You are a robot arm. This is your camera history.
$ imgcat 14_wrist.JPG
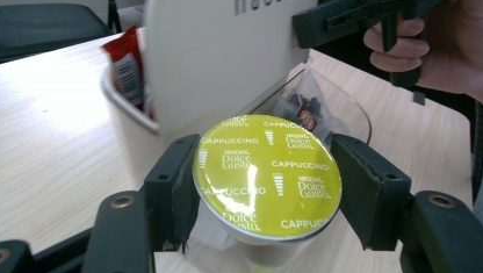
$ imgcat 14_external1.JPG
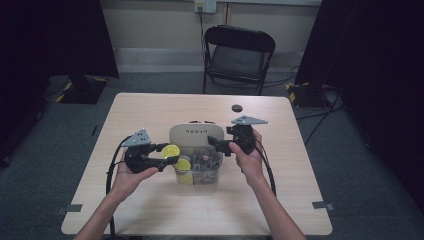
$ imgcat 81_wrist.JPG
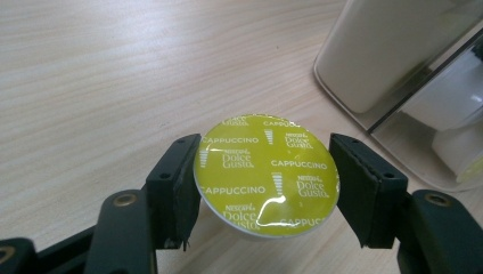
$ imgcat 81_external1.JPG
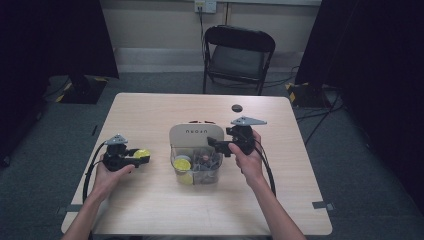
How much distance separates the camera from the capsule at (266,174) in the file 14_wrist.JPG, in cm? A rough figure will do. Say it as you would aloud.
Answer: eight centimetres
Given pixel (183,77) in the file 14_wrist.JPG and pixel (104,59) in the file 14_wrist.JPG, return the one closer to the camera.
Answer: pixel (183,77) in the file 14_wrist.JPG
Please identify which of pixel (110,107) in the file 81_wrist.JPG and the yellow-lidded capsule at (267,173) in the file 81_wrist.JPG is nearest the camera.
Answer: the yellow-lidded capsule at (267,173) in the file 81_wrist.JPG
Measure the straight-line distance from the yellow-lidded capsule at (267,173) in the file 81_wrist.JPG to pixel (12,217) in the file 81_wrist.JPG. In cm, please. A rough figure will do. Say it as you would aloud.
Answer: twelve centimetres
